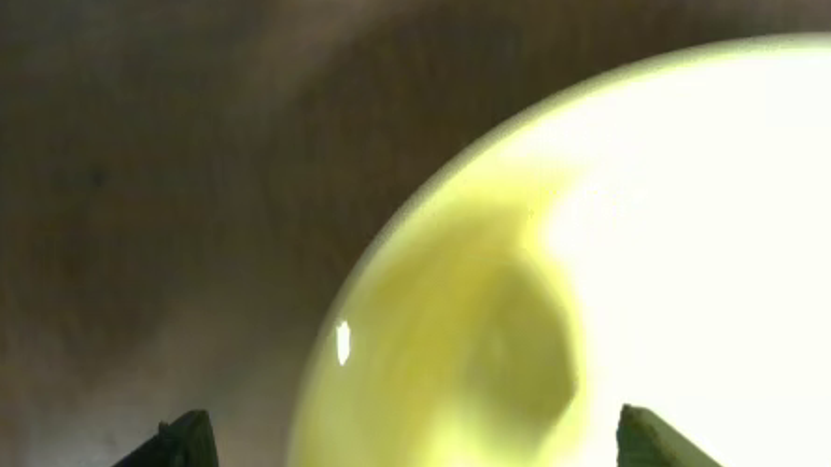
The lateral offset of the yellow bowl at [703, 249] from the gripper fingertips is 54 mm right.
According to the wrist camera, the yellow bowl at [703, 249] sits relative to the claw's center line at 21 mm up.
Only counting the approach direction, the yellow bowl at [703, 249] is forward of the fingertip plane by 26 mm.
